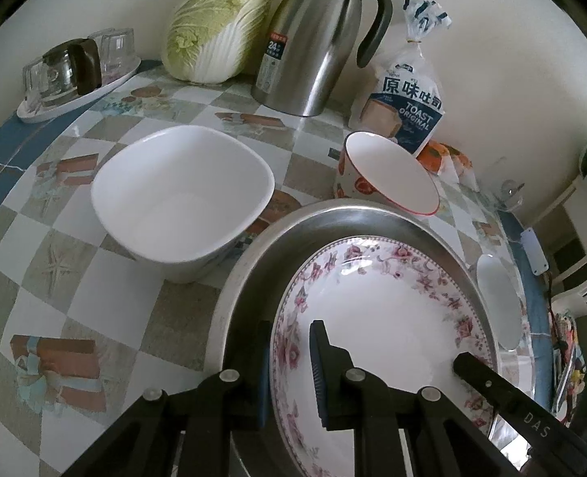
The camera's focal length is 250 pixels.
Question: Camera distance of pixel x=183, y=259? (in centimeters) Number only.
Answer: 11.3

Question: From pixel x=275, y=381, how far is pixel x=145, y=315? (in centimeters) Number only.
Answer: 10.9

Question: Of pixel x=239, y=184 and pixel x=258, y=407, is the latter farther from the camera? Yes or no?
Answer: no

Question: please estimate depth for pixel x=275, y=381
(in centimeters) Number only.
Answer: 9.3

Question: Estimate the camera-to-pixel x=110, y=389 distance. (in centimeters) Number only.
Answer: 10.7

